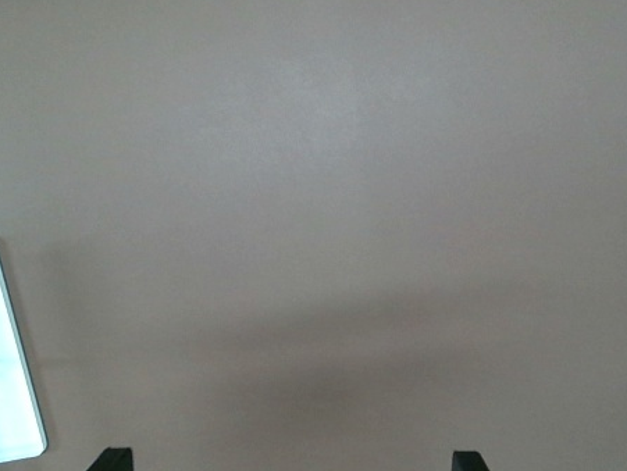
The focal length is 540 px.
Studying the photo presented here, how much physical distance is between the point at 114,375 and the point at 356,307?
0.267 m

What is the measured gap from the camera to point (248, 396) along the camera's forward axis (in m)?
0.569

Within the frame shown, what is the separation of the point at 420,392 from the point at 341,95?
1.041 feet

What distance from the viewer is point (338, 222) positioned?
547 mm

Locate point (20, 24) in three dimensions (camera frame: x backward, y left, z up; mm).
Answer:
(-540, 287, 206)

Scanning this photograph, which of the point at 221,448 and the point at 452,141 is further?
the point at 221,448

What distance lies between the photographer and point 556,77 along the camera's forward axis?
0.526m

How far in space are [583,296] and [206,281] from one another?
1.279 feet

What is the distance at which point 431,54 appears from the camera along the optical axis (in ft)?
1.733

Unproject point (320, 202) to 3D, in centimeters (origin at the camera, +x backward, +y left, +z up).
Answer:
(-54.6, -0.7, 3.3)

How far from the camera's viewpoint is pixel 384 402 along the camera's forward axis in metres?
0.564

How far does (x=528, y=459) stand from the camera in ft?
1.850

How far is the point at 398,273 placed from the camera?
0.550 m

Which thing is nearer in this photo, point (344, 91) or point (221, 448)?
point (344, 91)

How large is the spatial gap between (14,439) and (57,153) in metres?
0.311

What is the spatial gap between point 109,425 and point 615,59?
2.107 ft

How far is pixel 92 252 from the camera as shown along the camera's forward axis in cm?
56.0

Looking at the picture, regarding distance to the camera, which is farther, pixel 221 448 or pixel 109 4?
pixel 221 448

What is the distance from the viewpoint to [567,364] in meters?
0.553

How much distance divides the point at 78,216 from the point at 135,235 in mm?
61

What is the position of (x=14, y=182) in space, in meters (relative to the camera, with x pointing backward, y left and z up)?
(-0.556, 0.303, 0.053)
